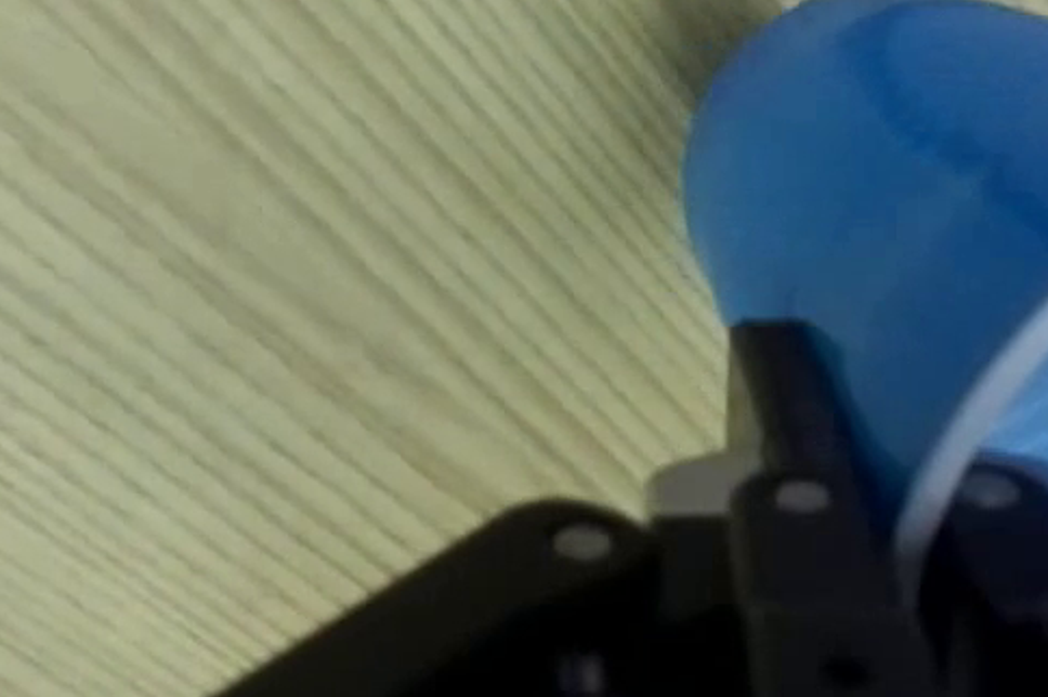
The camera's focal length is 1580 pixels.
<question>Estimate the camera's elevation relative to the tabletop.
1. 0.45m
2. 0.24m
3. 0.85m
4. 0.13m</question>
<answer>2.</answer>
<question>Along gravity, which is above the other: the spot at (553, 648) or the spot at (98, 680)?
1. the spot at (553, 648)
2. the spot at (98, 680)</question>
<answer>1.</answer>
